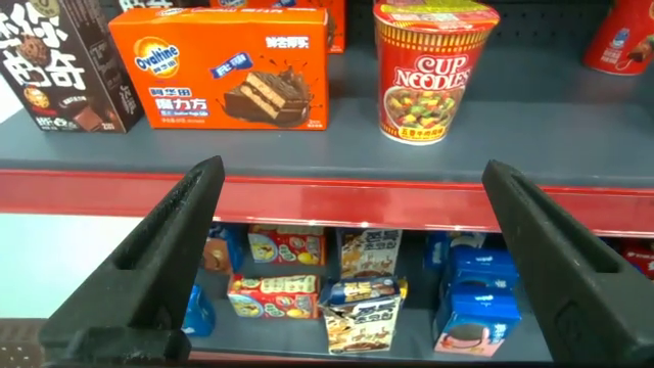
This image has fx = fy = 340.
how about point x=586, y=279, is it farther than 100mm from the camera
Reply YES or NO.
NO

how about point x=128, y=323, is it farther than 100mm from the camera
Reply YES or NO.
NO

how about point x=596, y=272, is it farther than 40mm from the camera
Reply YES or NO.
YES

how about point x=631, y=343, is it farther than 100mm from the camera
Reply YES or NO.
NO

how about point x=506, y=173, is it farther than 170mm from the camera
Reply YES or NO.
NO

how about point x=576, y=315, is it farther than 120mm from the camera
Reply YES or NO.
NO

